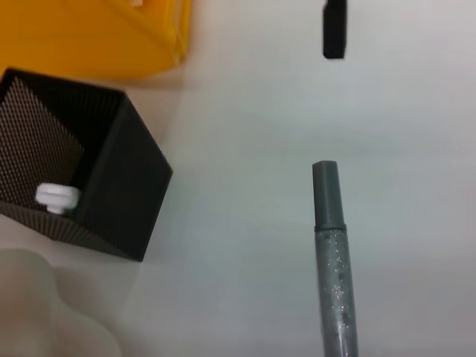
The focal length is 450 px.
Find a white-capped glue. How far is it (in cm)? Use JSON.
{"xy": [59, 198], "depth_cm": 20.3}
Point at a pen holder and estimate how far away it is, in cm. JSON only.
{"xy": [123, 190], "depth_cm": 25.7}
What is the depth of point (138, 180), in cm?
27.6
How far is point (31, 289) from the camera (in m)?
0.273
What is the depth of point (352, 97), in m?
0.346
